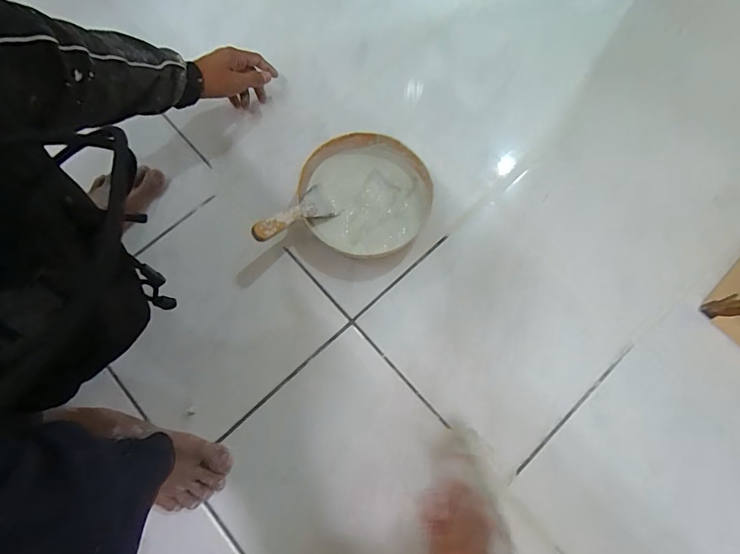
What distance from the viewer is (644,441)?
1.780 ft

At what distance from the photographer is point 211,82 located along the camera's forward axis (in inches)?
22.39

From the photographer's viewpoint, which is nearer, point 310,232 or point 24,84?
point 24,84

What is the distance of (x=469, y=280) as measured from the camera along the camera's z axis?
0.607 metres

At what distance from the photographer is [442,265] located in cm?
61.0

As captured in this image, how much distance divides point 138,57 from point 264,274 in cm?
31.3

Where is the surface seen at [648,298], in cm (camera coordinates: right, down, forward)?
(41.4, 3.1, 58.8)

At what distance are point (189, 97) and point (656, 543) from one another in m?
0.875

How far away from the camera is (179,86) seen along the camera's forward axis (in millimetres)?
534

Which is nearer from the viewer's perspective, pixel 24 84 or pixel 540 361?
pixel 24 84

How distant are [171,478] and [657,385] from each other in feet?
2.208

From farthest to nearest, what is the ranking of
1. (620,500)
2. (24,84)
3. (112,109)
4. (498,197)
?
(498,197)
(620,500)
(112,109)
(24,84)

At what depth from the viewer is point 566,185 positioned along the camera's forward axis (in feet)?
2.161

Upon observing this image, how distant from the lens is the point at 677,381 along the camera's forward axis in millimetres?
561

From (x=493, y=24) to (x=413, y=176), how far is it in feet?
1.353

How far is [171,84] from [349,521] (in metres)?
0.621

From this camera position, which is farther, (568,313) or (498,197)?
(498,197)

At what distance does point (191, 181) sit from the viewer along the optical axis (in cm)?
64.2

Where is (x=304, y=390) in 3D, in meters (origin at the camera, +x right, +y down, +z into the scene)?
(-0.094, 0.164, 0.570)

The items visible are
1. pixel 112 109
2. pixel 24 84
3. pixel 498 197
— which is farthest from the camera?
pixel 498 197

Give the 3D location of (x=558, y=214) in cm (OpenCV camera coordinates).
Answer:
(30.5, -10.1, 64.0)

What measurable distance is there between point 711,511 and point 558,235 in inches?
16.36

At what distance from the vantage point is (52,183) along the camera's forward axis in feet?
0.924
